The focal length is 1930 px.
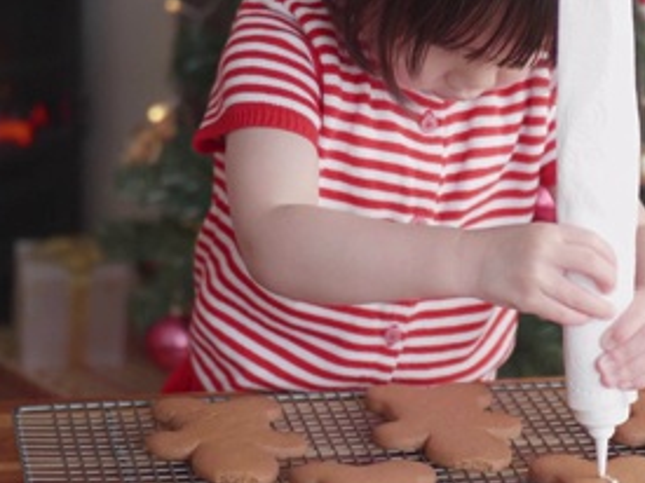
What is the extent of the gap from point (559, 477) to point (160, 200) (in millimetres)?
1414

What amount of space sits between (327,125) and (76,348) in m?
1.58

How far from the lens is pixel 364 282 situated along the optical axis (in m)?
1.30

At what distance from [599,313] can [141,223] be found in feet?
5.61

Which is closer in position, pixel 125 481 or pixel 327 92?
pixel 125 481

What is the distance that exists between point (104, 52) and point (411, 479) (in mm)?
2284

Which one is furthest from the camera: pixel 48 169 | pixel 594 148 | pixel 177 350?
pixel 48 169

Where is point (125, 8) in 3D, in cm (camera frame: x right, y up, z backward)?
(-34, 40, -333)

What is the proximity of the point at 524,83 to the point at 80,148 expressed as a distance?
6.56 feet

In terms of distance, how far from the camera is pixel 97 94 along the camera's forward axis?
3.47 metres

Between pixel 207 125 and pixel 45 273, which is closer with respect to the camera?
pixel 207 125

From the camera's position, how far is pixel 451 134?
1.54m

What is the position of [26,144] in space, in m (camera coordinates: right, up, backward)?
(-0.50, 0.17, -3.34)

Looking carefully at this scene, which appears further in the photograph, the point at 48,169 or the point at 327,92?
the point at 48,169

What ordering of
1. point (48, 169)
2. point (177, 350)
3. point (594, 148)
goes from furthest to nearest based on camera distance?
1. point (48, 169)
2. point (177, 350)
3. point (594, 148)

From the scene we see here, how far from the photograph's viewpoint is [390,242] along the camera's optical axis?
128cm

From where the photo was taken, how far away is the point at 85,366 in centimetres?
301

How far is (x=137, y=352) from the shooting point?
3055mm

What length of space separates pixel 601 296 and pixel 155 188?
150cm

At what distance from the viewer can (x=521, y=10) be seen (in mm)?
1278

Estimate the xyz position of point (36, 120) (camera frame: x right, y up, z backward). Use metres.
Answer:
(-0.49, 0.21, -3.36)

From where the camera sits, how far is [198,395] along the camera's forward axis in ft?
4.61

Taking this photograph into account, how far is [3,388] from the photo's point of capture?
9.90 feet
